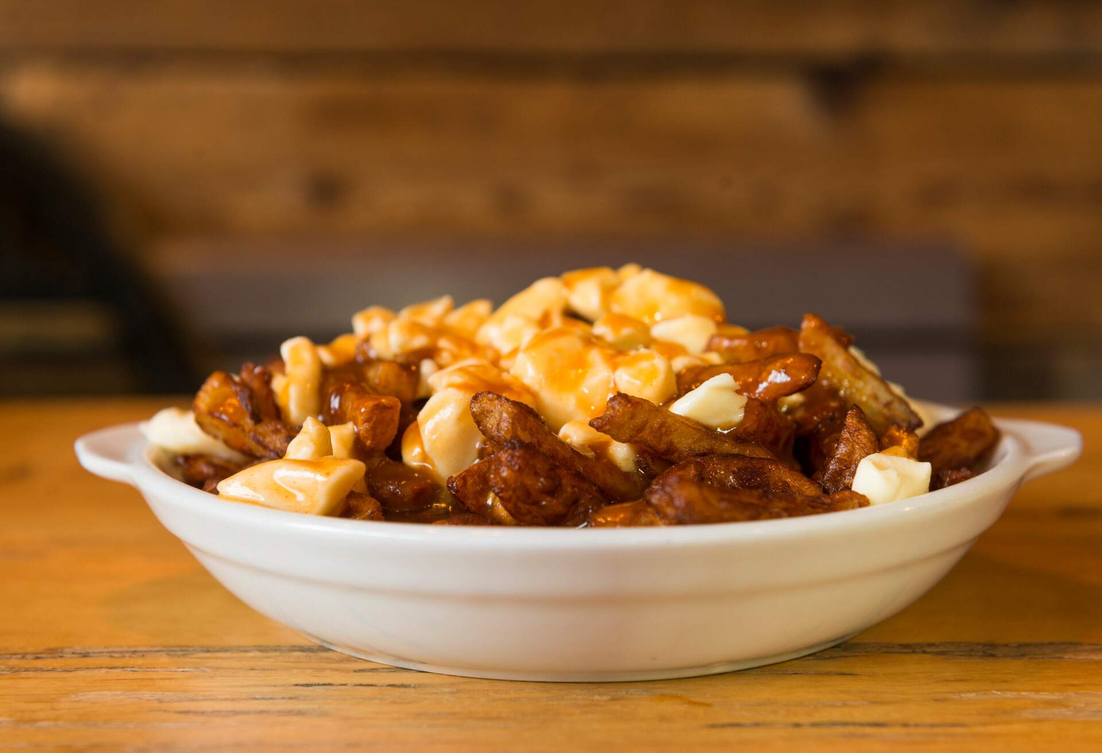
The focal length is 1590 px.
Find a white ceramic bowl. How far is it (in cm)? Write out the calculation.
Position in the image: (585, 574)
Opposite edges: (99, 474), (1079, 451)
Size in pixels = sqrt((1079 - 99)^2 + (474 - 451)^2) = 980 px
True size: about 22.9 cm
Depth = focal length * true size / size in pixels = 1590 * 22.9 / 980 = 37.2 cm
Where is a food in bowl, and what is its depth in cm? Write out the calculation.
Position in the image: (567, 417)
Opposite edges: (144, 430), (984, 417)
Size in pixels = sqrt((984 - 144)^2 + (430 - 417)^2) = 840 px
True size: about 22.6 cm
Depth = focal length * true size / size in pixels = 1590 * 22.6 / 840 = 42.8 cm
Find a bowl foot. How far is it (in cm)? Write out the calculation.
Position in the image: (581, 677)
Opposite edges: (307, 637), (854, 633)
Size in pixels = sqrt((854 - 307)^2 + (637 - 633)^2) = 547 px
True size: about 13.4 cm
Depth = focal length * true size / size in pixels = 1590 * 13.4 / 547 = 39.0 cm
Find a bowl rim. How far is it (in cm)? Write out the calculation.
Position in the image: (863, 517)
Opposite edges: (84, 463), (1071, 455)
Size in pixels = sqrt((1071 - 84)^2 + (463 - 455)^2) = 987 px
True size: about 23.0 cm
Depth = focal length * true size / size in pixels = 1590 * 23.0 / 987 = 37.1 cm
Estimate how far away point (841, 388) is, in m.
0.450
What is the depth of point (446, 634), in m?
0.374
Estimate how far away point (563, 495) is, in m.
0.392
